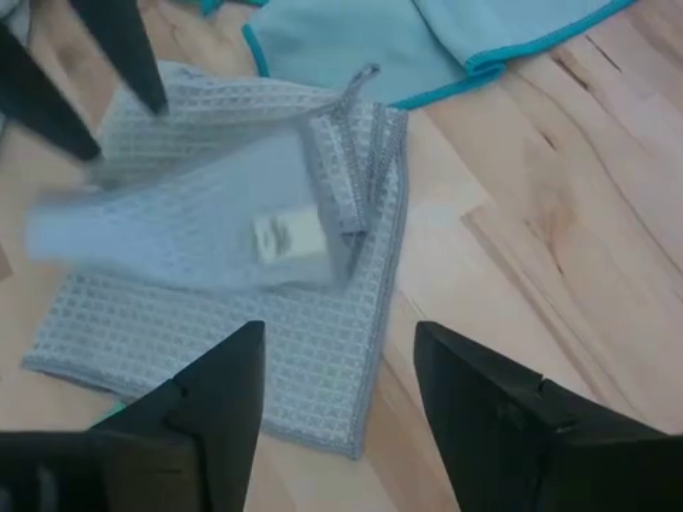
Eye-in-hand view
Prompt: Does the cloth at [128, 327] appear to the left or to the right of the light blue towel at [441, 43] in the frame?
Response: Left

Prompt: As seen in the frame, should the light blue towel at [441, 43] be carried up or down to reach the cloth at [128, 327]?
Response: Down

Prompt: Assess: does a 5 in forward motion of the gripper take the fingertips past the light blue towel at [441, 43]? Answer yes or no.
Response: No

